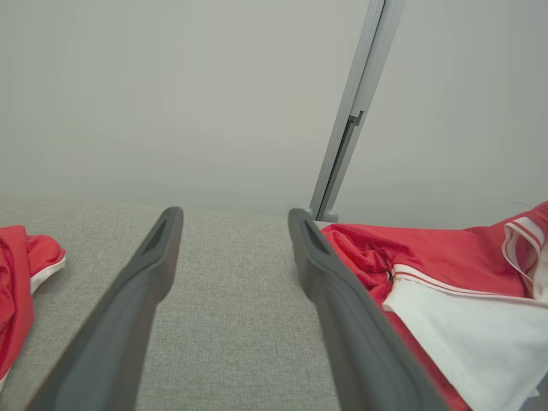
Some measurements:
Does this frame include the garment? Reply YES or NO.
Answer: YES
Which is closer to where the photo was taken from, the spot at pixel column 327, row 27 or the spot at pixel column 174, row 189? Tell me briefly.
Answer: The spot at pixel column 327, row 27.
